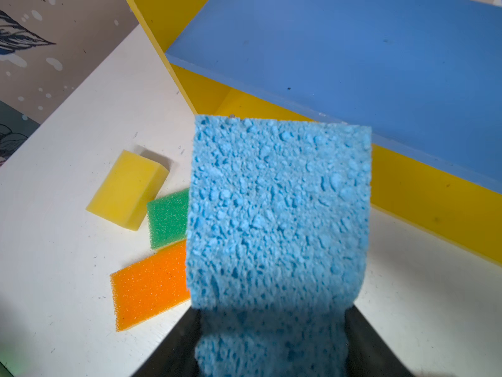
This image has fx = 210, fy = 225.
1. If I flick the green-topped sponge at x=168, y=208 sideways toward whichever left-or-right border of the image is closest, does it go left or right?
left
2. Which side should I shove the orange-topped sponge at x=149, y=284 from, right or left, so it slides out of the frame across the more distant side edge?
left
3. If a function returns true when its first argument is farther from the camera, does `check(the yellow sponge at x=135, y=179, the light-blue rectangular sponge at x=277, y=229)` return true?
yes
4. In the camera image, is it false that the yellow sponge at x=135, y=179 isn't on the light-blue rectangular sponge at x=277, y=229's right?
no
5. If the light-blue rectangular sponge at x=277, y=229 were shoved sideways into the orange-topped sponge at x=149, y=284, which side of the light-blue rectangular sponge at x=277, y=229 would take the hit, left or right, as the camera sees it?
left
